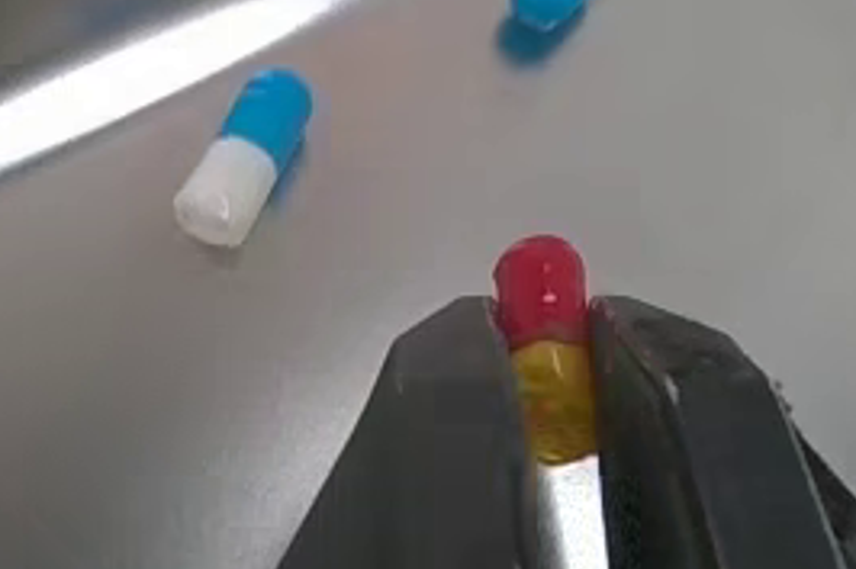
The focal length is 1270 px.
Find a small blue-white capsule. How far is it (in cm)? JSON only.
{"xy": [223, 200], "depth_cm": 12.4}
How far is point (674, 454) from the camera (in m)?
0.073
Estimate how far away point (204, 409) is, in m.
0.117
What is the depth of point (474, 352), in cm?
8.9
